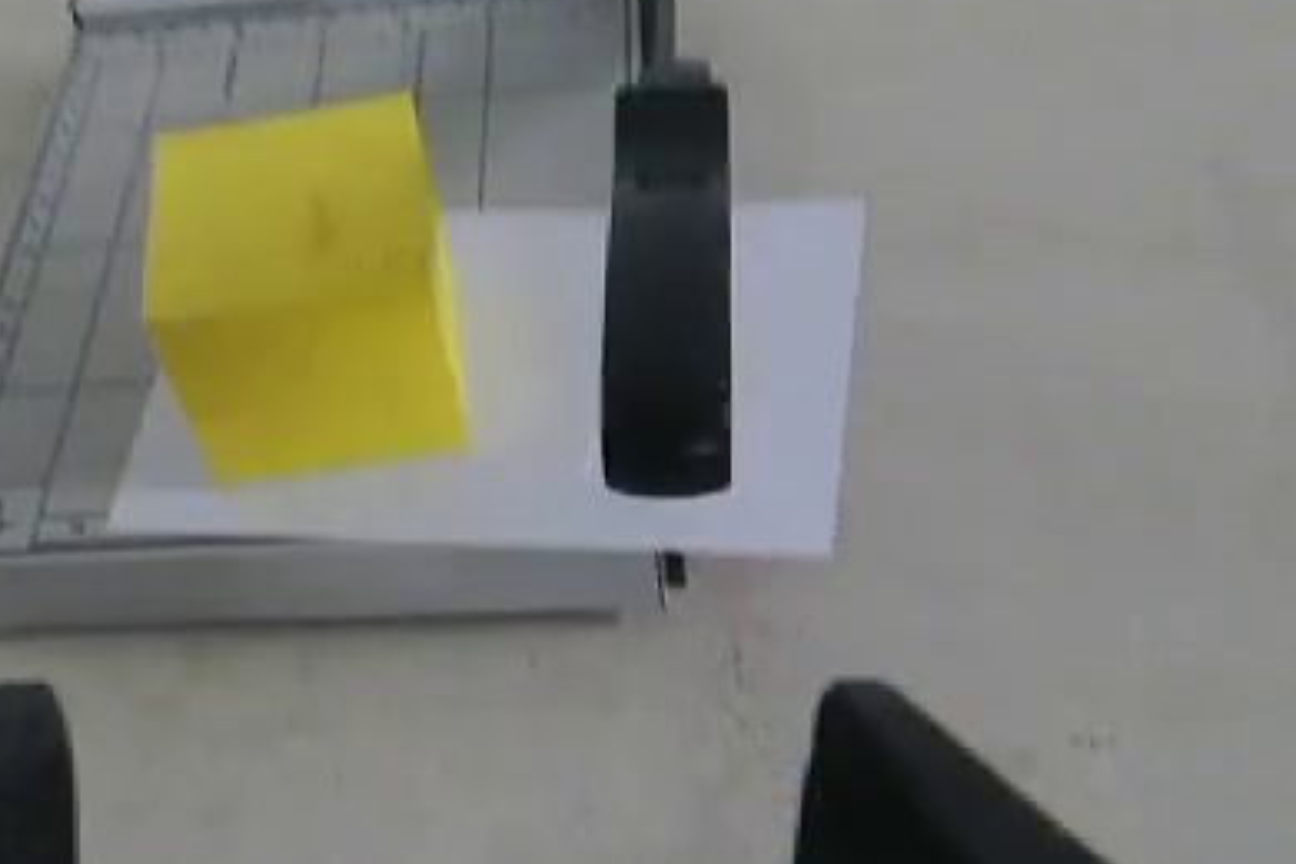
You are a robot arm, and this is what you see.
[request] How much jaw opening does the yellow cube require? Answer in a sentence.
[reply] The span of the yellow cube from edge to edge is 6.3 cm.
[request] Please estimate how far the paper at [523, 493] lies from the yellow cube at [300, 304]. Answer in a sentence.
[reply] The paper at [523, 493] and the yellow cube at [300, 304] sit about 6.9 cm from each other.
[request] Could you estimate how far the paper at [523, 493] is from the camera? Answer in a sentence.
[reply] From the viewpoint of this photo, the paper at [523, 493] is 36.4 cm away.
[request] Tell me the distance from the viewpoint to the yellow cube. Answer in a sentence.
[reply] The z-distance from the camera to the yellow cube is 33.3 cm.
